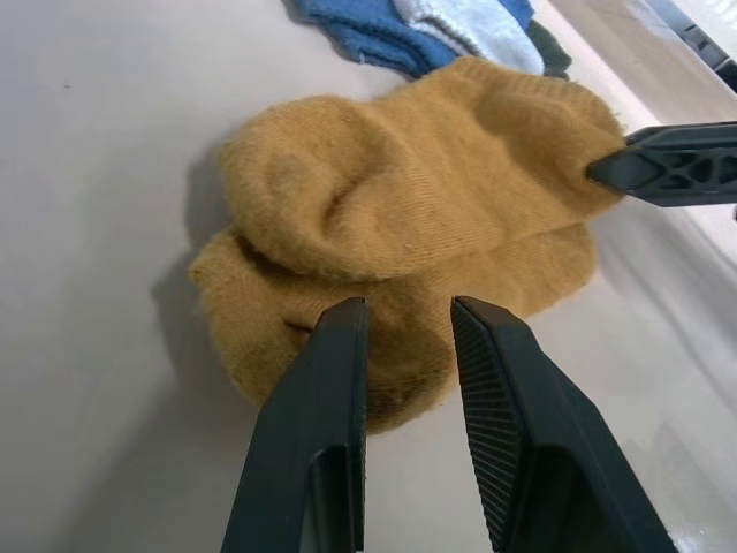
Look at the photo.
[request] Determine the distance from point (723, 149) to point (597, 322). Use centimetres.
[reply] 7.9 centimetres
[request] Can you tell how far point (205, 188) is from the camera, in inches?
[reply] 4.9 inches
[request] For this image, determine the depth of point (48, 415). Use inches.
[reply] 3.4 inches
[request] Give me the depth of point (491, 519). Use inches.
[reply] 2.9 inches
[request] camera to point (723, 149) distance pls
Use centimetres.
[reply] 15.2 centimetres
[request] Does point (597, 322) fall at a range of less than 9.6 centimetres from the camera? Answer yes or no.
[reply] no
